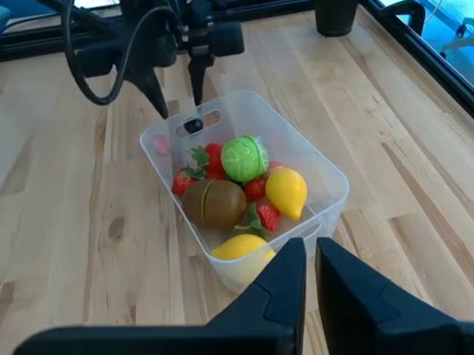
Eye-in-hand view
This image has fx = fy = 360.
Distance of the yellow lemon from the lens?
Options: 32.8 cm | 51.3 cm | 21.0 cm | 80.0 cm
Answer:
32.8 cm
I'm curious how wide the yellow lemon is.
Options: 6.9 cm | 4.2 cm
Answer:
4.2 cm
